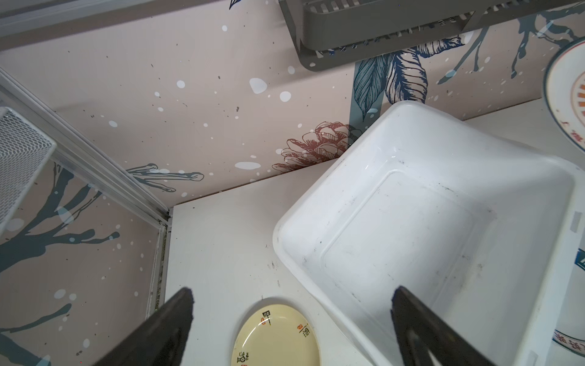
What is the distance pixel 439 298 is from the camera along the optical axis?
1.209 ft

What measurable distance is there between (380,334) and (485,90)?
0.64 meters

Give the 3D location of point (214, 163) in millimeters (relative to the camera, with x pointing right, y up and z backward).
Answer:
(-189, 35, -505)

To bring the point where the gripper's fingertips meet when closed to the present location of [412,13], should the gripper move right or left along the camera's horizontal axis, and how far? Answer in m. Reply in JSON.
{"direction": "right", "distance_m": 0.121}

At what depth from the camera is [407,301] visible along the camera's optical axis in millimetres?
83

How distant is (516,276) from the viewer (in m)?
0.31

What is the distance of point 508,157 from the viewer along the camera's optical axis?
380 mm

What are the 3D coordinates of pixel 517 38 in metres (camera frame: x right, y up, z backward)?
(0.516, 0.297, -0.465)

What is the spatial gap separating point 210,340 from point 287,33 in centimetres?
52.9

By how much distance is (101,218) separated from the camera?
412 mm

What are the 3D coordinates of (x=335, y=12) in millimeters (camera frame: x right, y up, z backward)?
(39, 138, -182)

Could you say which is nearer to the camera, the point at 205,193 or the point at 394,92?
the point at 394,92

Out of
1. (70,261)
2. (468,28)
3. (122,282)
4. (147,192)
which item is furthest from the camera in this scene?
(147,192)

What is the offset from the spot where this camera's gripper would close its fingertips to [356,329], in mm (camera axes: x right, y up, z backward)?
(79, -117, -151)

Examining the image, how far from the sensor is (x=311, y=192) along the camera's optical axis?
0.35 m

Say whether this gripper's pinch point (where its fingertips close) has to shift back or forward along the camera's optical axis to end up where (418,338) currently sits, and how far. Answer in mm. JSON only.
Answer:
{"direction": "back", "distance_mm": 17}

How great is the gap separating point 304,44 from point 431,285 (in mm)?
434

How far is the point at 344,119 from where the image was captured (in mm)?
513

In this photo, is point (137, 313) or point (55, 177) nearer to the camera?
point (55, 177)

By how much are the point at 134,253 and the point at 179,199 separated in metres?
0.15

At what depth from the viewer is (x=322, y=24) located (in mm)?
190

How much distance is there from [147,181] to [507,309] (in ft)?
2.26

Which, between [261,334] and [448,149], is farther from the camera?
[448,149]

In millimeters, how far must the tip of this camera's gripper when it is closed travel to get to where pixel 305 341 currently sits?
338

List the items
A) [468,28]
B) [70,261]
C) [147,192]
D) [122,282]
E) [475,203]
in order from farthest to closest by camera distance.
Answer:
[147,192] > [475,203] > [122,282] > [70,261] > [468,28]

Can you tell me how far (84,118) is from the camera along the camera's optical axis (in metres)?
0.35

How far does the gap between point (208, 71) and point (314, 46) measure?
225 millimetres
